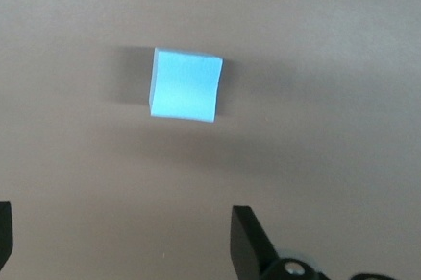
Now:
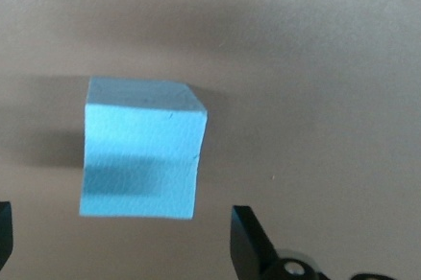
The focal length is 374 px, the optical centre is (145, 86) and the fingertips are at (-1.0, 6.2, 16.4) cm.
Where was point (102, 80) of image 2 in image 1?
[163, 47]
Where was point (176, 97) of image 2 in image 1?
[206, 55]
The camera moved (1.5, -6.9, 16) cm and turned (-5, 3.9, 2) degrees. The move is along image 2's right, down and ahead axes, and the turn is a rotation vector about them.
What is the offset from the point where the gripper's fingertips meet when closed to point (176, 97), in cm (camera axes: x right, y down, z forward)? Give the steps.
Same point in image 1: (206, 55)
Lens distortion: small
Corrected for the turn = (206, 55) rotated by (5, -3.9, -2) degrees = (179, 21)
Parallax in y = 21 - 97 = -76 px
Pixels from centre = 21 - 86 = -65 px
Depth = (focal length × move down - pixels from centre × move ahead) / parallax = (374 × (-6.9) - (-65) × 16) / (-76) = (-2580.6 - (-1040)) / (-76) = -1540.6 / (-76) = 20.3 cm
Right of the camera = (x - centre x) × depth / focal length = (176 - 145) × 20.3 / 374 = 1.7 cm
Down from the camera = (y - centre y) × depth / focal length = (97 - 86) × 20.3 / 374 = 0.6 cm
Offset = (right, down, depth) - fingertips = (1.7, 0.6, 20.3) - (-1.0, 6.2, 16.4) = (2.7, -5.6, 3.9) cm
Would closing now pinch that exact spot? no
